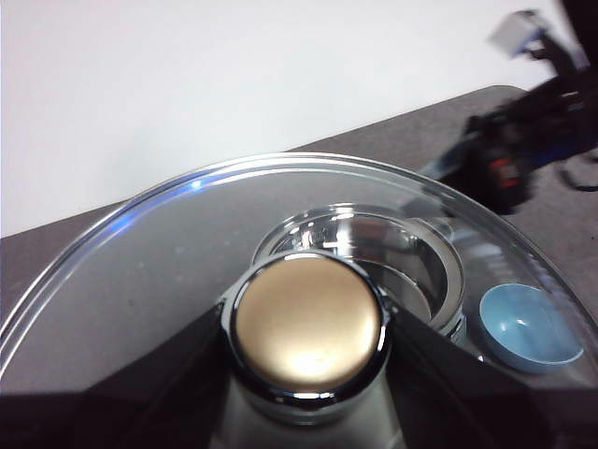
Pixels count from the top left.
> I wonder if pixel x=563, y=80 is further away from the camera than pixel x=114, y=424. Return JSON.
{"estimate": true}
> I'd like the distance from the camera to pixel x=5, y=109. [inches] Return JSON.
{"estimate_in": 27}
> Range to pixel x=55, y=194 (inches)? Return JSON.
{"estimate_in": 31}
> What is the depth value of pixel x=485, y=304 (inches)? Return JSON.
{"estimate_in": 21}
